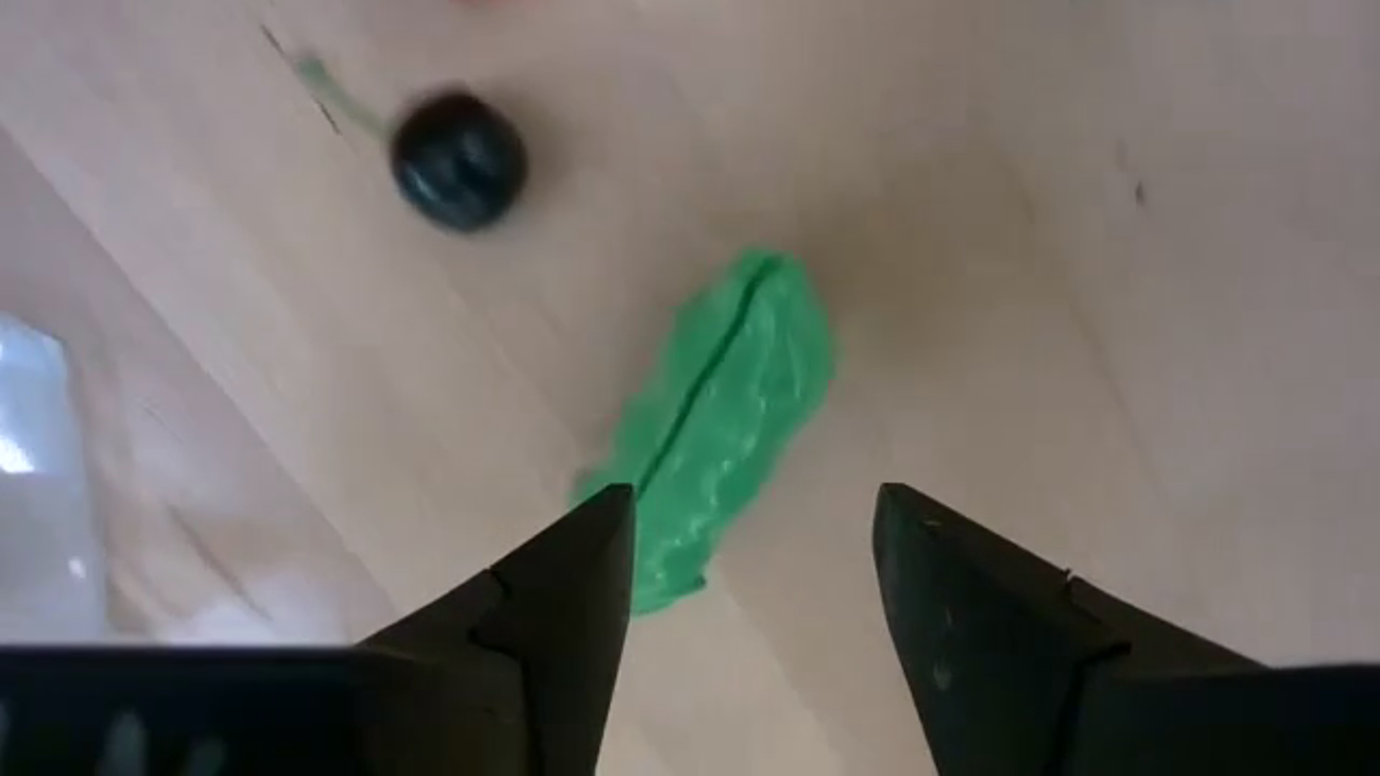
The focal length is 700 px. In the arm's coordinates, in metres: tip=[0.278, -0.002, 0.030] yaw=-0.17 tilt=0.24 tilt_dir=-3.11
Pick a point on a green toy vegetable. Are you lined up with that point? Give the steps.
Green toy vegetable: at (716, 412)
Where the gripper would land: (779, 456)
Error right in the picture ≈ -0.012 m
Error up in the picture ≈ 0.008 m
Picture right, in the arm's axes = (cos(yaw), sin(yaw)) = (cos(-0.17), sin(-0.17)) = (0.986, -0.169)
Picture up, in the arm's axes = (-sin(yaw), cos(yaw)) = (0.169, 0.986)
Move = error right × picture right + error up × picture up = -0.012 × (0.986, -0.169) + 0.008 × (0.169, 0.986) = (-0.010, 0.010) m
New position = tip + move = (0.278, -0.002) + (-0.010, 0.010) = (0.268, 0.008) m
Length of the move = √((-0.010)² + 0.010²) = 0.014 m
Lined up (within 0.02 m)? 0.014 < 0.02, so yes
